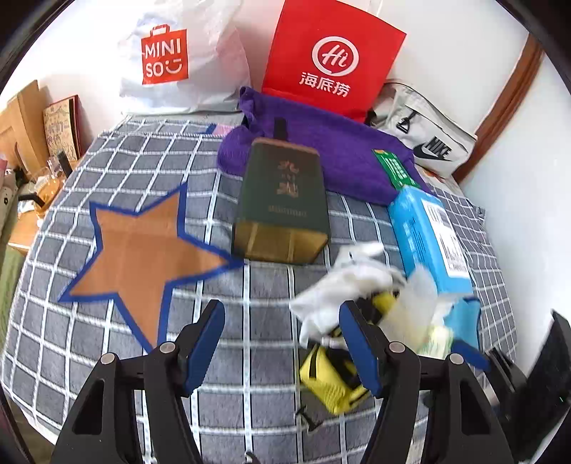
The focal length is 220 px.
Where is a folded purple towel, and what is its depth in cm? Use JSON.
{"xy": [343, 143], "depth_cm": 36.9}
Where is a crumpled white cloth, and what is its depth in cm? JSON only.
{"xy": [346, 282], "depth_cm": 16.3}
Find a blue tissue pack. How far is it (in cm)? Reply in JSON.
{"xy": [428, 236], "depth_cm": 21.9}
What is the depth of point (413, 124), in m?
0.368
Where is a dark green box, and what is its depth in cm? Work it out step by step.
Position in the image: (284, 200)
Edges: (239, 197), (327, 206)
Size in pixels = √((327 − 239)² + (206 − 197)²) = 88 px
Real size ≈ 7.5 cm
Depth = focal length × real size / size in pixels = 220 × 7.5 / 88 = 18.8 cm
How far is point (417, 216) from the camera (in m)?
0.237
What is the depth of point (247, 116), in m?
0.283
